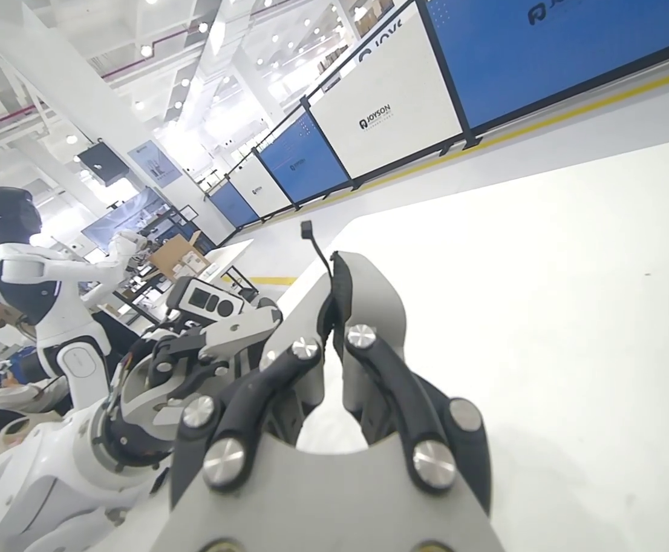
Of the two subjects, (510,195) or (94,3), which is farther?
(94,3)

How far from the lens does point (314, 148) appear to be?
3153 mm

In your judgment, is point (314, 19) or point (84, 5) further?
point (314, 19)

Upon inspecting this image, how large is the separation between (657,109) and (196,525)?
224.8 cm

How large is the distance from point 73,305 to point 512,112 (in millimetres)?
2797

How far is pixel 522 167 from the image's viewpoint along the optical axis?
1569 millimetres

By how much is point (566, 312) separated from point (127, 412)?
1.170 ft

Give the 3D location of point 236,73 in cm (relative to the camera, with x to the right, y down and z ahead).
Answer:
(-173.9, -365.6, 493.4)

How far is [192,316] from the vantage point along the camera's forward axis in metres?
0.268

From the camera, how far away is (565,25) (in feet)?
4.829

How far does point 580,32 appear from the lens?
145.9cm

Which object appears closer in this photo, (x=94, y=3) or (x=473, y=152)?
(x=473, y=152)

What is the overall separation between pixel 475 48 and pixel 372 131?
1.036m

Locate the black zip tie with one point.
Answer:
[313,246]

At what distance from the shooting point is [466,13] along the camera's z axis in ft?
5.473

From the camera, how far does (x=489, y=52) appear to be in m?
1.739

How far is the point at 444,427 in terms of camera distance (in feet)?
0.218

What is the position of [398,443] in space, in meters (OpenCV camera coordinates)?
(0.015, 0.039, 0.062)
